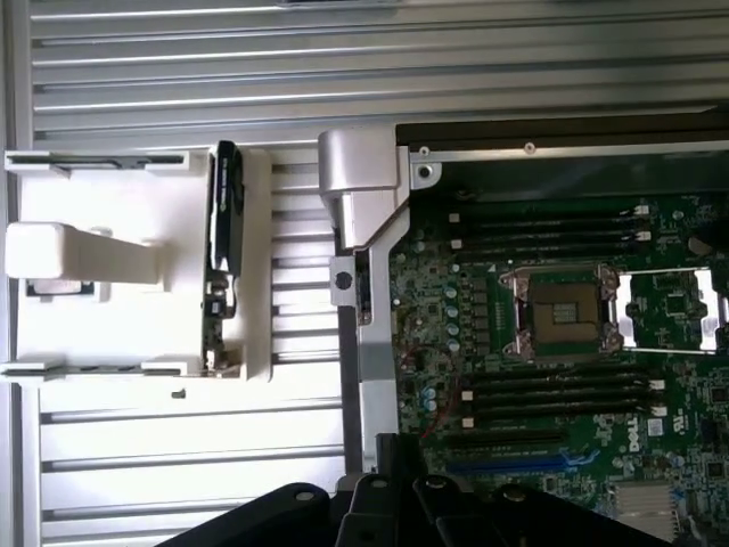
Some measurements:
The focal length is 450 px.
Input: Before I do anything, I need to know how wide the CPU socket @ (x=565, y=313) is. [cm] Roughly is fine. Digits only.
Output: 8
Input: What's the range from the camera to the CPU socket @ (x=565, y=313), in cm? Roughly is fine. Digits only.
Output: 36
